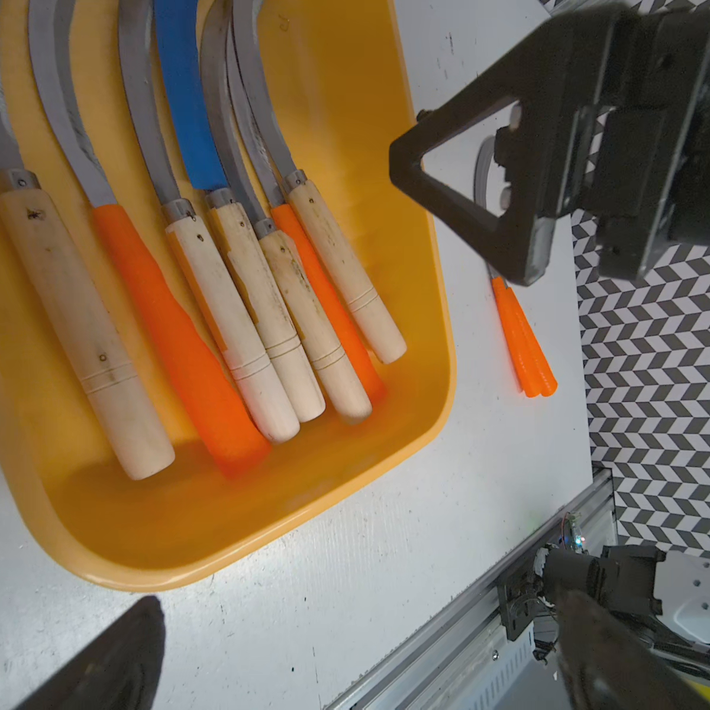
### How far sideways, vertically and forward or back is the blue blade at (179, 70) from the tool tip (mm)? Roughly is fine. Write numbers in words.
left: eighty-four millimetres / up: one hundred twenty-nine millimetres / forward: two hundred seven millimetres

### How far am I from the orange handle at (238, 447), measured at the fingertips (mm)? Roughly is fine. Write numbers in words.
one hundred thirty-nine millimetres

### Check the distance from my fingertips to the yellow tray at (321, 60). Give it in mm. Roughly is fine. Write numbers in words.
three hundred fourteen millimetres

